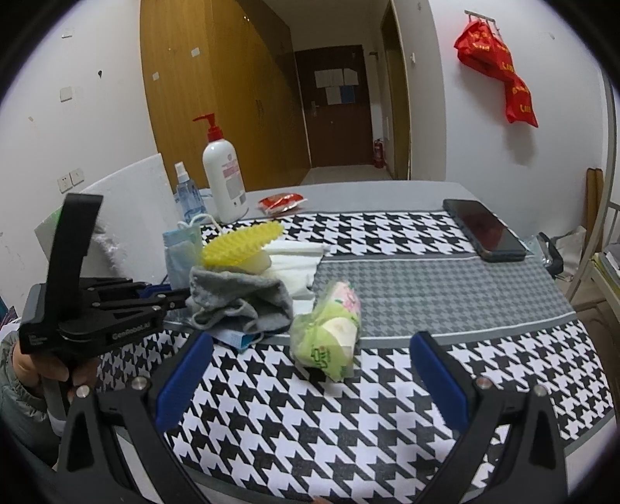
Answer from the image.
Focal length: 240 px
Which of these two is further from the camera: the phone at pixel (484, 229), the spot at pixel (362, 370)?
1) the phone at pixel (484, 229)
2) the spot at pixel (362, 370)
1
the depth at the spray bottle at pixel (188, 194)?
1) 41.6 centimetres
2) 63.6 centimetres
1
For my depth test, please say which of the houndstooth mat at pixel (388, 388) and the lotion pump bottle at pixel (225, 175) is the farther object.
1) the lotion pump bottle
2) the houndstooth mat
1
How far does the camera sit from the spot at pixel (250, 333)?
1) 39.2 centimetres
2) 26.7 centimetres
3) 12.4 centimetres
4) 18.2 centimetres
4
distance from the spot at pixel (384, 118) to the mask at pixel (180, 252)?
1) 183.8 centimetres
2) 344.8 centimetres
2
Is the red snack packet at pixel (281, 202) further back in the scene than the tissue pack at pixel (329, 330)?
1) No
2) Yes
2
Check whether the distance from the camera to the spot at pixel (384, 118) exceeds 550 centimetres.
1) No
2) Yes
1
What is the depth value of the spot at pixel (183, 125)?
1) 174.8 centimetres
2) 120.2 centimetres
2
